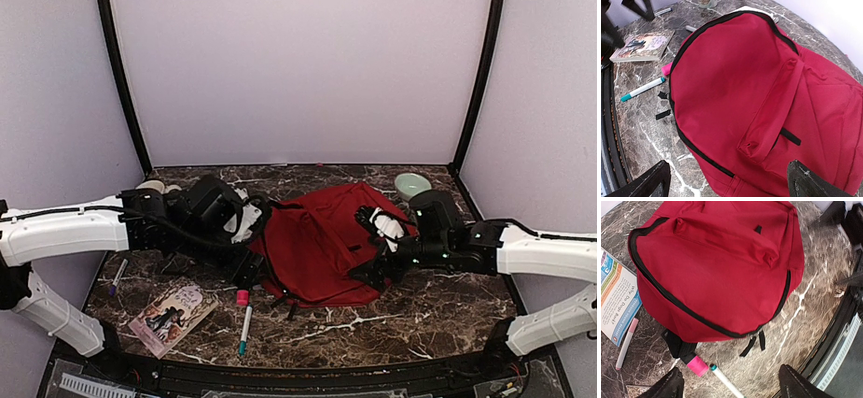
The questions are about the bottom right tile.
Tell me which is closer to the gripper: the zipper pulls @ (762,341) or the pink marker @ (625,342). the zipper pulls
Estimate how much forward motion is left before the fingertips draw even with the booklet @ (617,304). 0.143 meters
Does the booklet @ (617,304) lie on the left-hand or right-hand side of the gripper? left
